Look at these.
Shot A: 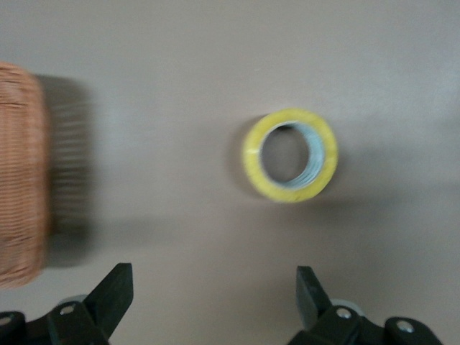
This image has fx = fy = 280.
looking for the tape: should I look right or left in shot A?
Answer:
right
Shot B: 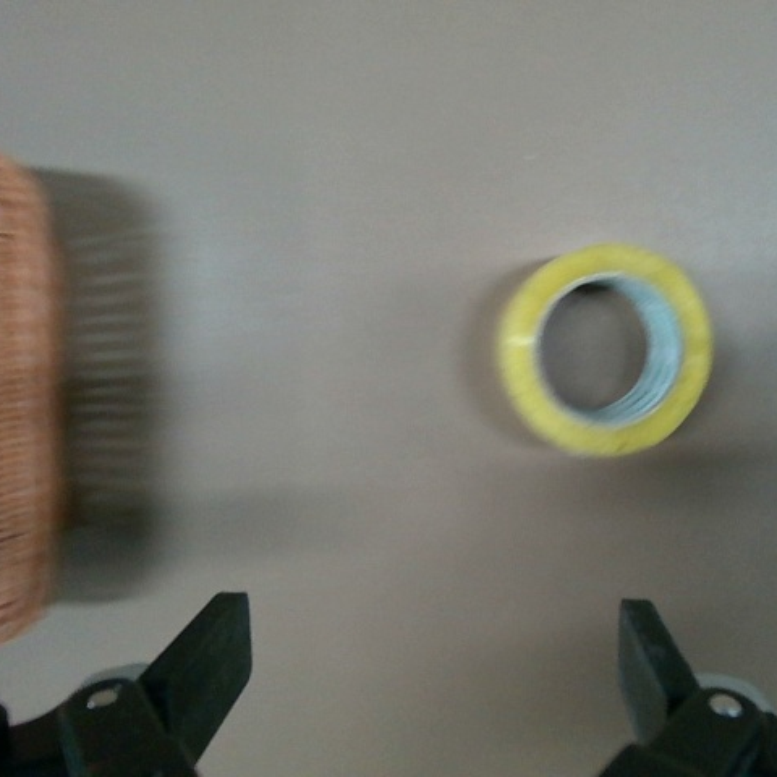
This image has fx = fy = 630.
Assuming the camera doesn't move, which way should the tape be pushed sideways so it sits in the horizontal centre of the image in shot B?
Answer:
left
